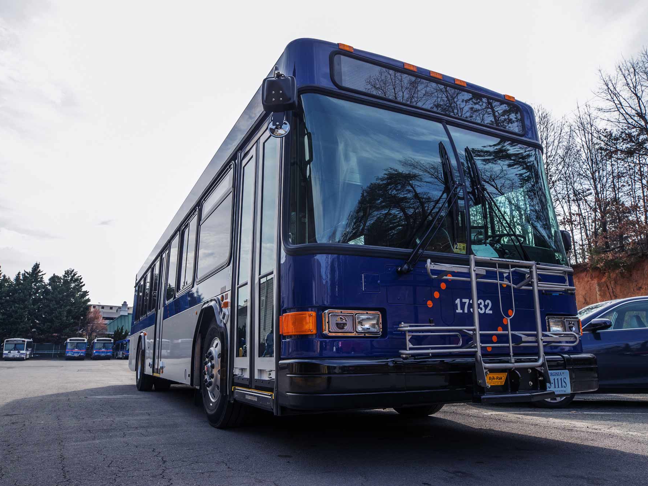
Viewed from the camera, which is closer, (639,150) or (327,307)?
(327,307)

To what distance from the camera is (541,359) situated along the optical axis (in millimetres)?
4103

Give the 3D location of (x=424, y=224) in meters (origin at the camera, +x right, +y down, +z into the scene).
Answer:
(0.80, -0.15, 4.20)

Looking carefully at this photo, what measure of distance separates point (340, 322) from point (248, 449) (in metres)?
1.71

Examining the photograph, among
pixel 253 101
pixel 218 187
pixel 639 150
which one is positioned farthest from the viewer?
pixel 639 150

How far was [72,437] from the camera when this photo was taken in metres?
5.25

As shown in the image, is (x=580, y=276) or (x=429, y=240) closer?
(x=429, y=240)

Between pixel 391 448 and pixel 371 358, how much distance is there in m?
1.34

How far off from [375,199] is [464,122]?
1418 millimetres

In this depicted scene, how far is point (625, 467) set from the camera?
3.89 m

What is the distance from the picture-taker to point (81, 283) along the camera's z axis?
74452mm

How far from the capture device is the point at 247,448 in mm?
4625

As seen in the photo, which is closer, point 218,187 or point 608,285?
point 218,187

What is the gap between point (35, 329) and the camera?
68121 mm

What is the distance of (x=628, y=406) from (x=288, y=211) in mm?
6648

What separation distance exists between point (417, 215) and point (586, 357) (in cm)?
197

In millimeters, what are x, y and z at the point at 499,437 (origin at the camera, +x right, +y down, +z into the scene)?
(1726, 1914, 5222)

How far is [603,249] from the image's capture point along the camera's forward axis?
70.4ft

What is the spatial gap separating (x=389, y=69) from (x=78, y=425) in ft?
17.1

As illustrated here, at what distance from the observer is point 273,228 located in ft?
14.2

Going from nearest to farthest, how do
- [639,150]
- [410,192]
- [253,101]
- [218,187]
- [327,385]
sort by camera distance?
[327,385] < [410,192] < [253,101] < [218,187] < [639,150]

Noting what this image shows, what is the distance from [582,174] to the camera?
25.3 m

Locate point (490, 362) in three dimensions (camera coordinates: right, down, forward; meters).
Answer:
(1.27, 0.91, 4.05)
